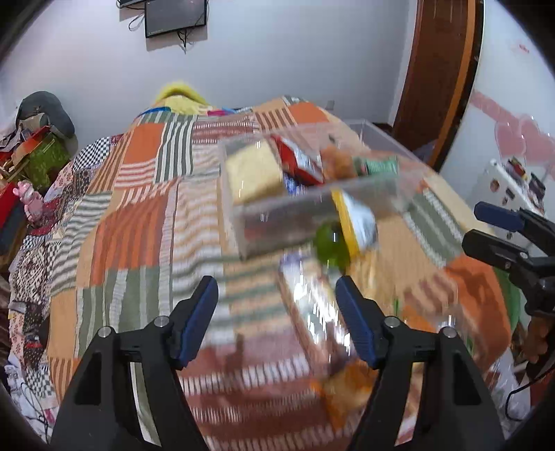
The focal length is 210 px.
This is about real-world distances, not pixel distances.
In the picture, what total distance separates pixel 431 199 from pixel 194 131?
582 millimetres

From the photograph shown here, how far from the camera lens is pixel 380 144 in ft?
0.966

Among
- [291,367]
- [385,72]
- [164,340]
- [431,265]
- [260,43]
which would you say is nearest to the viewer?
[164,340]

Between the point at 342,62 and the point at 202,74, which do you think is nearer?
the point at 202,74

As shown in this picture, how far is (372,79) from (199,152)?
190.6 cm

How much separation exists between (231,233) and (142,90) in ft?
4.774

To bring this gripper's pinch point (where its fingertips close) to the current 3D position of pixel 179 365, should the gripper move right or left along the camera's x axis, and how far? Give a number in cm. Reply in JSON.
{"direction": "left", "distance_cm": 3.6}

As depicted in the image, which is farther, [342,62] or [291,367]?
[342,62]

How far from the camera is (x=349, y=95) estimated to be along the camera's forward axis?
159.9cm

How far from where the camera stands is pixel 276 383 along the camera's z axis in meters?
0.142

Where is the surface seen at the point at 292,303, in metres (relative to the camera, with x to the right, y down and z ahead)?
(0.013, 0.071, 0.183)

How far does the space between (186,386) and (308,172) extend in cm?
26.0

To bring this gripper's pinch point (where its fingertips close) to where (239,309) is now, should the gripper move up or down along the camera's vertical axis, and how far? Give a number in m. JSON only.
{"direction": "down", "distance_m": 0.047}

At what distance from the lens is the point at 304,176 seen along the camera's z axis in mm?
229

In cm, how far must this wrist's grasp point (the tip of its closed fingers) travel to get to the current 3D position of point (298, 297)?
5.7

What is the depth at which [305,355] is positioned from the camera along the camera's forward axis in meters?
0.158

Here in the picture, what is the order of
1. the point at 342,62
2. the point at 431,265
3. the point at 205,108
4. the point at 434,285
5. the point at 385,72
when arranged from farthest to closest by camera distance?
the point at 385,72, the point at 342,62, the point at 205,108, the point at 431,265, the point at 434,285

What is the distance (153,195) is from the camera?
0.367 meters

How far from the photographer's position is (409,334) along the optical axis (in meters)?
0.063

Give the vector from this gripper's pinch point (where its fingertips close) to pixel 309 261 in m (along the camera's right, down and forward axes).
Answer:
(0.031, 0.000, 0.070)

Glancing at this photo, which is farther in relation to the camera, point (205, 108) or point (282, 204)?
point (205, 108)

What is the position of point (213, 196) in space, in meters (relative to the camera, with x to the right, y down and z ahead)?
(-0.095, -0.042, 0.302)

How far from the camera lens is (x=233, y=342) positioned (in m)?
0.171

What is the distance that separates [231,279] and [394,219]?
22.2 centimetres

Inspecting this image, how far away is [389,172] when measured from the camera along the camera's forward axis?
23.1 cm

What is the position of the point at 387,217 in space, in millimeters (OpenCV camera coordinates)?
(148, -11, 262)

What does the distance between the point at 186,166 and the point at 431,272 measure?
20.76 inches
